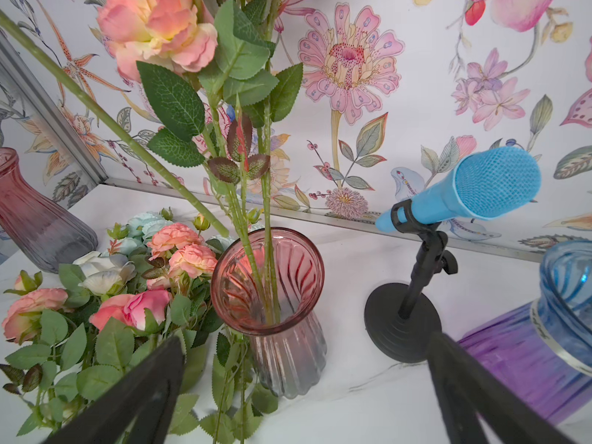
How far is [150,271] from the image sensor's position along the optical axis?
398 millimetres

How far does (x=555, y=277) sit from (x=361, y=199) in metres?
0.337

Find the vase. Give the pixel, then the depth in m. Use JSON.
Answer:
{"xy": [291, 361], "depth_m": 0.267}

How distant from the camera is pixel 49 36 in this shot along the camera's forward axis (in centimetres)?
48.1

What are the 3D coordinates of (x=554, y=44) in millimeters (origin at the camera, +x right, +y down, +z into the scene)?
(298, -190, 269)

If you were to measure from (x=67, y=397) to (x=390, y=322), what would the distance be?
1.398 feet

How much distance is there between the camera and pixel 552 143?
335mm

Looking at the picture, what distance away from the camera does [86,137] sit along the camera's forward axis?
0.658 m

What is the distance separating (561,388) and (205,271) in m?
0.408

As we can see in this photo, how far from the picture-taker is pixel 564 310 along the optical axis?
0.172 meters

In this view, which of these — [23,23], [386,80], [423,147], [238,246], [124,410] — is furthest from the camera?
[23,23]

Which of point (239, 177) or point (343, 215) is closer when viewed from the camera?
point (239, 177)

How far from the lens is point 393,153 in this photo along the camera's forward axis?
1.370 ft

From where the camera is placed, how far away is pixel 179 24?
0.138m

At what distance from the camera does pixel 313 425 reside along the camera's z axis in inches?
12.64

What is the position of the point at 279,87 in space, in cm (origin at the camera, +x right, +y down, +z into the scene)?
(-1.4, -11.0, 21.5)

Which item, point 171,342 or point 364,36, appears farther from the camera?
point 364,36

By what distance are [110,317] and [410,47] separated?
51.8 cm
